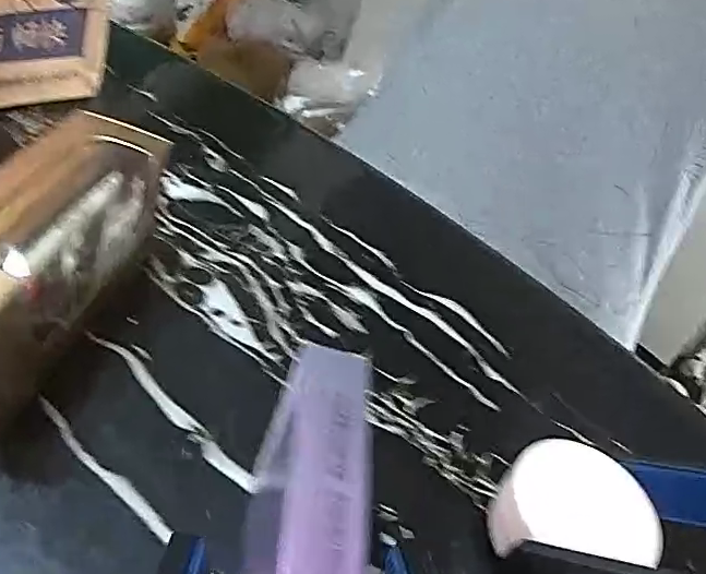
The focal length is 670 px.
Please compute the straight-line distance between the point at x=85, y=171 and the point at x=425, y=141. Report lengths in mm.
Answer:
Approx. 658 mm
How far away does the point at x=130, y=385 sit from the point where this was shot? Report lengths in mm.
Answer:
Approx. 185 mm
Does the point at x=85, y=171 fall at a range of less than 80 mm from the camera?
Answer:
No
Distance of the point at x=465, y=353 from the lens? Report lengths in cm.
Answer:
Approx. 24.5 cm
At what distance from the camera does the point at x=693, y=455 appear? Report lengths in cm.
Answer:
Approx. 24.5 cm
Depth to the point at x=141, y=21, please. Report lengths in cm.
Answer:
Approx. 203.3 cm
